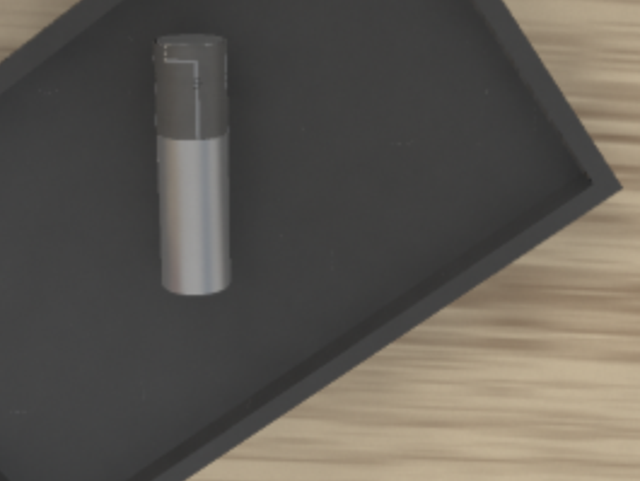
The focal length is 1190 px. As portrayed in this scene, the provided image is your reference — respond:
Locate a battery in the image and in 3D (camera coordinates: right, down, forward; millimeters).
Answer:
(192,163), at (-32, -19, 297)

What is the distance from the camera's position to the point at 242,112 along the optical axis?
12.31 inches

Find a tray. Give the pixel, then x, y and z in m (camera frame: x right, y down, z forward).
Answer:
(332, 194), at (0.003, -0.012, 0.322)

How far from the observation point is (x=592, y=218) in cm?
33.3

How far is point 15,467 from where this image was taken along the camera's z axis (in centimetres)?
34.1

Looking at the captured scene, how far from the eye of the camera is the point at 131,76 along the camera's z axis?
30.7 centimetres
